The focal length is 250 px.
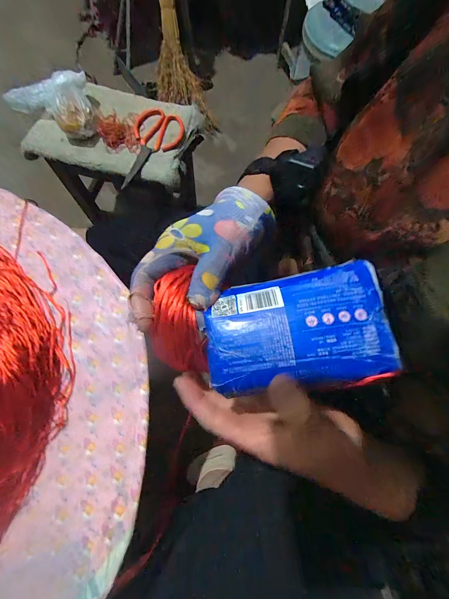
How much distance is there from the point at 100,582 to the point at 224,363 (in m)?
0.324

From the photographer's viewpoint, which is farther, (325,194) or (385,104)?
(325,194)

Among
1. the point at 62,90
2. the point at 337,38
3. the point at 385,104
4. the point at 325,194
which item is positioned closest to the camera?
the point at 385,104

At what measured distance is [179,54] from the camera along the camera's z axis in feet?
2.954

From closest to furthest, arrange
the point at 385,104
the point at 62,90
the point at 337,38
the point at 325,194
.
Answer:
the point at 385,104 → the point at 325,194 → the point at 62,90 → the point at 337,38

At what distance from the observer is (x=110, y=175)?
0.542 m

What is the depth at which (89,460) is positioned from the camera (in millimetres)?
300

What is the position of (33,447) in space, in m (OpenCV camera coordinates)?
(-0.240, 0.187, 0.297)

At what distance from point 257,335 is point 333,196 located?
12.5 centimetres

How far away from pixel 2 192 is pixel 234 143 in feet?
2.881

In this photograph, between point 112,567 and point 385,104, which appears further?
point 112,567

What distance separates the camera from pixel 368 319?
170mm

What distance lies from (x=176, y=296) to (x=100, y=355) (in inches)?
8.48

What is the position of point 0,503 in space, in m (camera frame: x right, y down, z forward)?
(-0.266, 0.243, 0.275)

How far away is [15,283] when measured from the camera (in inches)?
13.72

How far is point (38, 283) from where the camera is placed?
36.2 centimetres

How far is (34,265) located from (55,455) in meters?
0.267

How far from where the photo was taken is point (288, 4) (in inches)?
36.44

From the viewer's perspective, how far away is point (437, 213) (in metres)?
0.146

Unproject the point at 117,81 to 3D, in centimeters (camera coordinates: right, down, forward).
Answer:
(-44.2, -88.9, 108.1)

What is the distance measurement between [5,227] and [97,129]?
0.889ft

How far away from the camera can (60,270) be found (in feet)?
1.219
